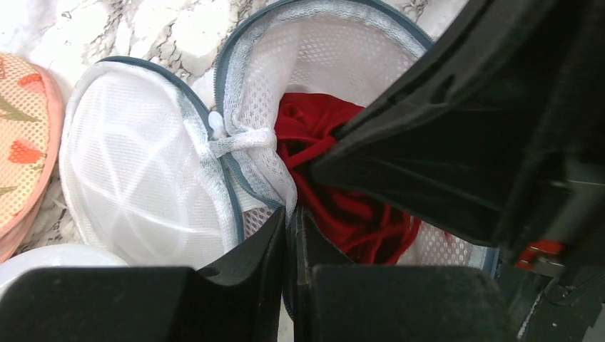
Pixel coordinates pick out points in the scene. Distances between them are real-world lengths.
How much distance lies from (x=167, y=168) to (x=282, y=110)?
69mm

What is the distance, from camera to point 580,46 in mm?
58

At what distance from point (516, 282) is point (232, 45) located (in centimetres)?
31.5

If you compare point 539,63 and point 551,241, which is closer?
point 539,63

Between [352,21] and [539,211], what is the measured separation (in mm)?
121

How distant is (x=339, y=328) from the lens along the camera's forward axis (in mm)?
30

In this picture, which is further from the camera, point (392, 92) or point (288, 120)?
point (288, 120)

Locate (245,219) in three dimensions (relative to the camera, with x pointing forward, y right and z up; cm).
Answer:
(15.3, -2.9, -2.2)

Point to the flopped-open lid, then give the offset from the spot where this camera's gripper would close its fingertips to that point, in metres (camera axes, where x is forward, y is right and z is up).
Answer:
(143, 185), offset (0.024, -0.084, 0.012)

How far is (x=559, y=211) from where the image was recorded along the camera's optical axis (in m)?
0.079

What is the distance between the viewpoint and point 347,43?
0.168 meters

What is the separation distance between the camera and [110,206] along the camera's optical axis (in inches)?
7.45

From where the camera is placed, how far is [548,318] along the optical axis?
286 millimetres

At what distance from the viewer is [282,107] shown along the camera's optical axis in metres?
0.158

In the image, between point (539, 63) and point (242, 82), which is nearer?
point (539, 63)

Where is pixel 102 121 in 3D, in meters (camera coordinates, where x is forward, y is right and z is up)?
(0.181, -0.120, 0.032)

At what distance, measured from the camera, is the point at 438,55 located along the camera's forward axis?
9.5 centimetres

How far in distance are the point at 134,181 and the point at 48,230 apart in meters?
0.112
